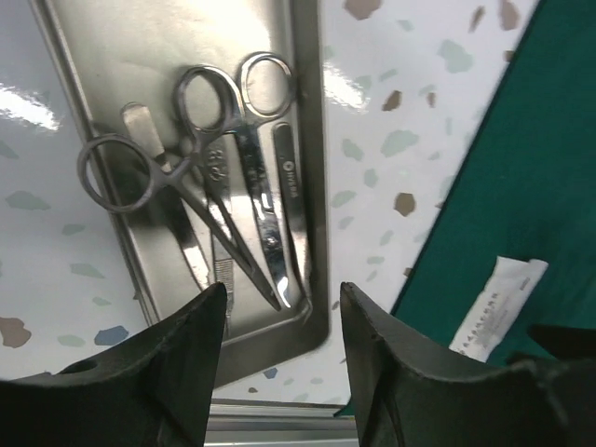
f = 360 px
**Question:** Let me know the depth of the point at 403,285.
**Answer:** 25.7 centimeters

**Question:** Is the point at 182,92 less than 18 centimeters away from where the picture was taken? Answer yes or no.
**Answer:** Yes

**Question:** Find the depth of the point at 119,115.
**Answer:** 14.1 centimeters

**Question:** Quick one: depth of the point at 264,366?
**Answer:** 20.0 centimeters

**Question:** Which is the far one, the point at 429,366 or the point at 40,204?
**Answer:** The point at 40,204

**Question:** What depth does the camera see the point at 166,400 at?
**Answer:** 7.8 centimeters

